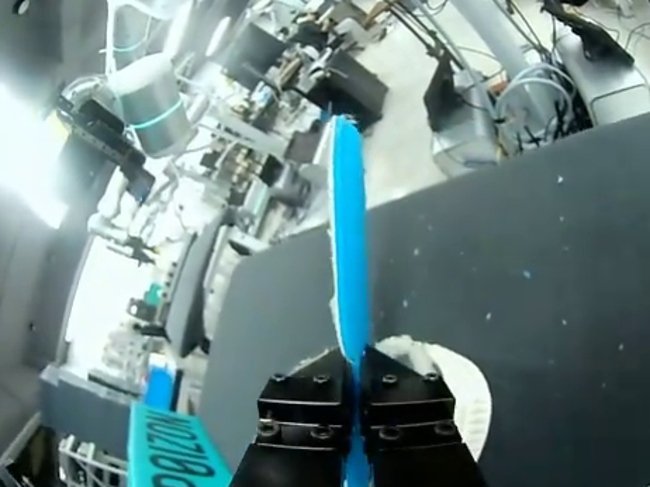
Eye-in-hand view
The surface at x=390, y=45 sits 2564 millimetres from the camera.
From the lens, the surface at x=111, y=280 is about 3886 millimetres away.
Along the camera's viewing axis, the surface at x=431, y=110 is 828 millimetres out.
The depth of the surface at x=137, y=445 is 302 millimetres.
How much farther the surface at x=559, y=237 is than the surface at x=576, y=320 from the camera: 25 millimetres.
